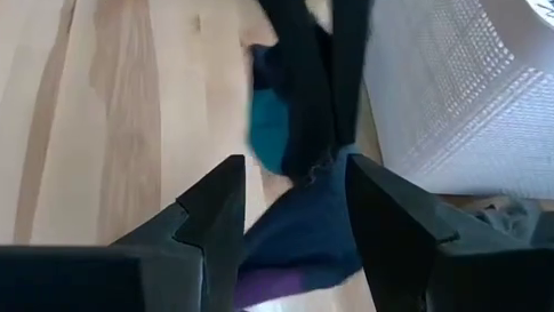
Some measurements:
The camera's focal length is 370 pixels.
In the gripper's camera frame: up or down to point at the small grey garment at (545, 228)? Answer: Down from the camera's view.
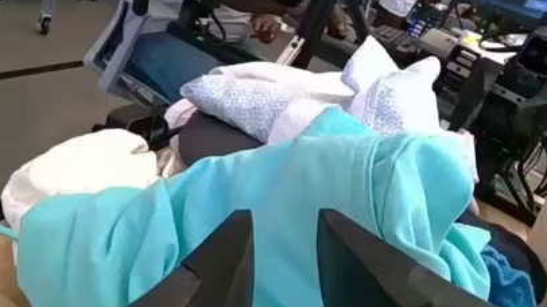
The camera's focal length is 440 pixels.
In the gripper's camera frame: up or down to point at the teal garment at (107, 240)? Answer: Down from the camera's view.
